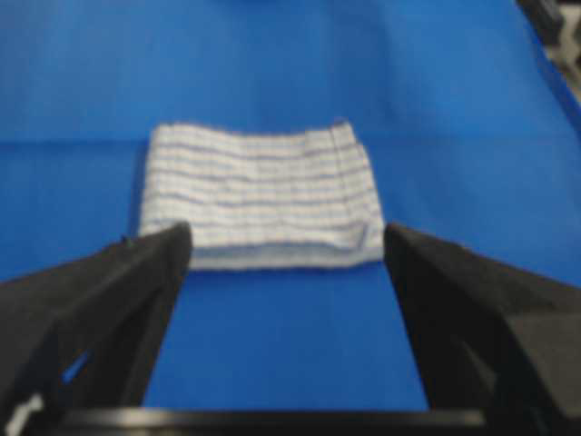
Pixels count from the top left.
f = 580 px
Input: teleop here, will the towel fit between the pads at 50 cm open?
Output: yep
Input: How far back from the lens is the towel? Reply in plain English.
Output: About 47.7 cm.
